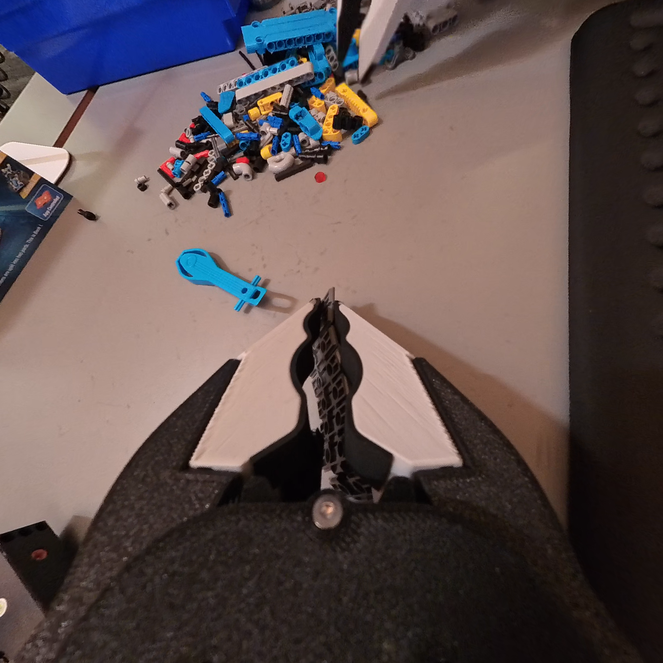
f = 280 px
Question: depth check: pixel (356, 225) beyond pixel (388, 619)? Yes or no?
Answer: Yes.

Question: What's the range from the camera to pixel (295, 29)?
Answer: 0.226 meters.

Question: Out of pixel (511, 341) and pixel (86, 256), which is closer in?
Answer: Pixel (511, 341).

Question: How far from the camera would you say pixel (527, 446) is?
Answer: 0.128 meters.

